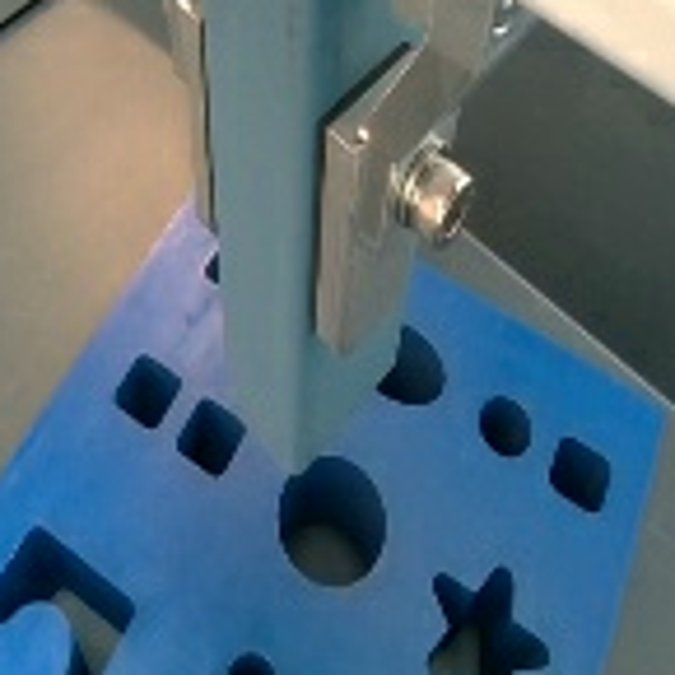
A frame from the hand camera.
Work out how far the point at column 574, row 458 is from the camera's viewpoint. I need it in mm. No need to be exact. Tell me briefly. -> I'd estimate 321 mm.
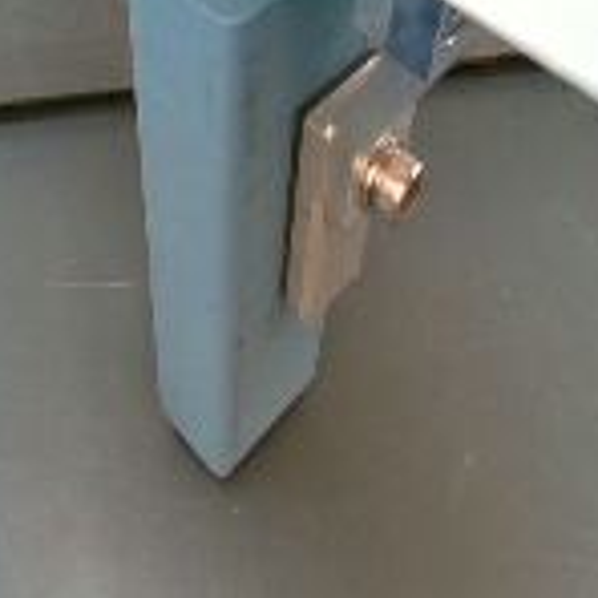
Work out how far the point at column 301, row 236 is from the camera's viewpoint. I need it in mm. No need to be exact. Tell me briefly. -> I'd estimate 134 mm.
